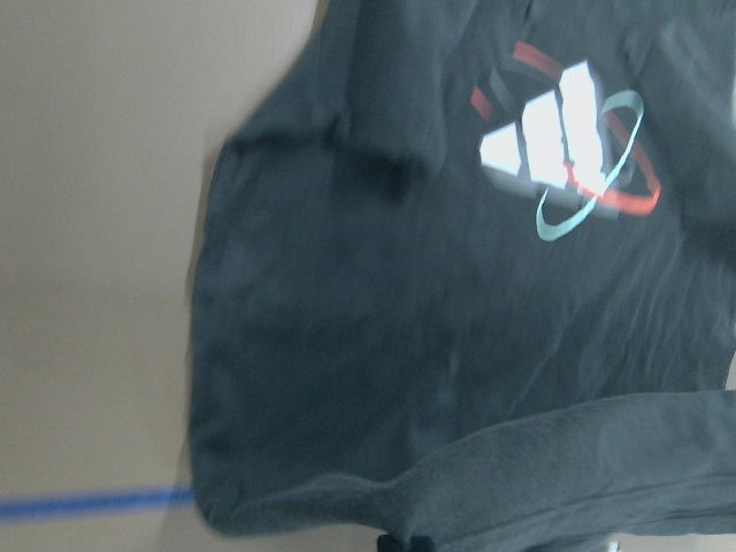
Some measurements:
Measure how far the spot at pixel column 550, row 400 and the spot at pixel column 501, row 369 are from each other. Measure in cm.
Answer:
My estimate is 6.0 cm.
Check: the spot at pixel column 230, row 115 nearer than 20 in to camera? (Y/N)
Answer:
Y
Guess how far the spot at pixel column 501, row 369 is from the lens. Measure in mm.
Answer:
I'd estimate 409 mm.
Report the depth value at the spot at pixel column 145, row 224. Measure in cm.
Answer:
Approximately 28.6 cm.
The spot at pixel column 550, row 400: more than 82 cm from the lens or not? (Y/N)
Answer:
N
